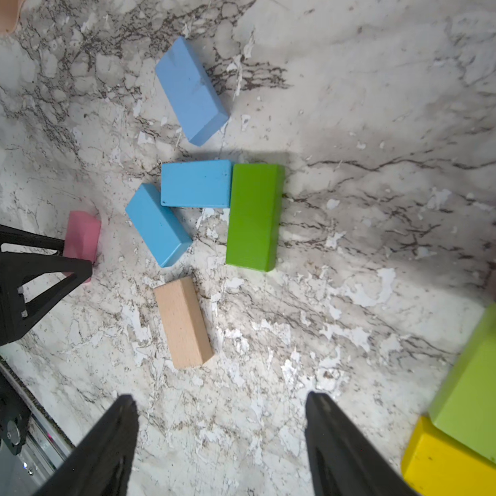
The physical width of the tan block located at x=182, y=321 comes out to 3 cm.
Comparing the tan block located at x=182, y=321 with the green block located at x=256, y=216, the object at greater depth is the tan block.
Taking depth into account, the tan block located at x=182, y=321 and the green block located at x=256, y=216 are 9 cm apart.
